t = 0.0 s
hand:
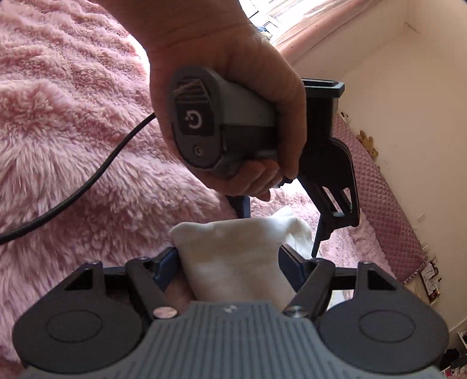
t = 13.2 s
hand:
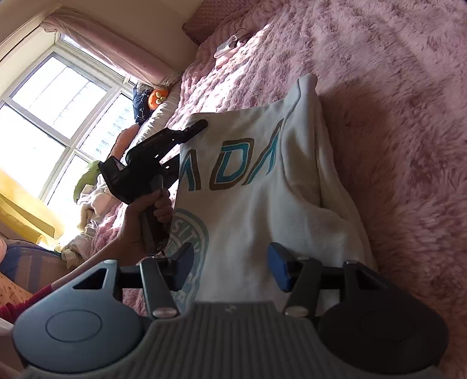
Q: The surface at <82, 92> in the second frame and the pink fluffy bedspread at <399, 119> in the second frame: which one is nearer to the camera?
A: Pretty sure it's the pink fluffy bedspread at <399, 119> in the second frame.
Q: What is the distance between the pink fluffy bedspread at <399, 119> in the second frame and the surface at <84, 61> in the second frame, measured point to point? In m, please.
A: Roughly 2.803 metres in a straight line.
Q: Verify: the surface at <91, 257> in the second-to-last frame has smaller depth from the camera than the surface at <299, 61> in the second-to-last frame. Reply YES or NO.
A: YES.
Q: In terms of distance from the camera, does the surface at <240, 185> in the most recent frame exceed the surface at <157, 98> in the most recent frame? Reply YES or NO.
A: NO.
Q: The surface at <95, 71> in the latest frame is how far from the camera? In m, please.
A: Roughly 1.894 metres from the viewpoint.
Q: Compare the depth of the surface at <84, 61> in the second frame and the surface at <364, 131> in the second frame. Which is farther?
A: The surface at <84, 61> in the second frame, by depth.
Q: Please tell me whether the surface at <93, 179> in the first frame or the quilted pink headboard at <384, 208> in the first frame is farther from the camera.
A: The quilted pink headboard at <384, 208> in the first frame lies farther out.
